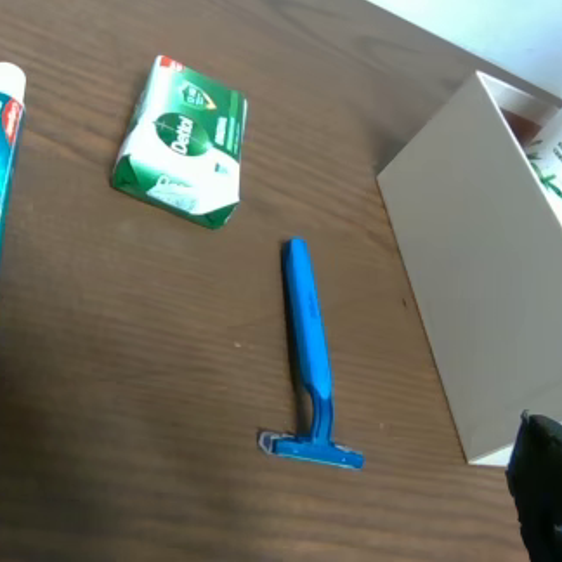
<question>Does the green soap packet at (x=179, y=160) measure less than 6.9cm from side to side?
A: Yes
B: No</question>
<answer>A: Yes</answer>
<question>What's nearer the camera in this picture, the green soap packet at (x=179, y=160) or the razor?
A: the razor
B: the green soap packet</question>
<answer>A: the razor</answer>
